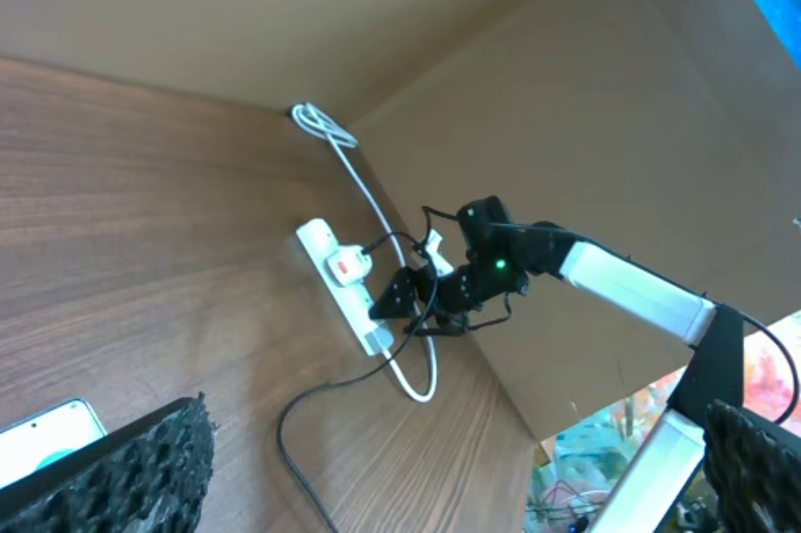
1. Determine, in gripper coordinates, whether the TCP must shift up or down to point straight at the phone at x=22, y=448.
Down
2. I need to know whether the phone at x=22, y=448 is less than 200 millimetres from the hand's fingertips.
Nope
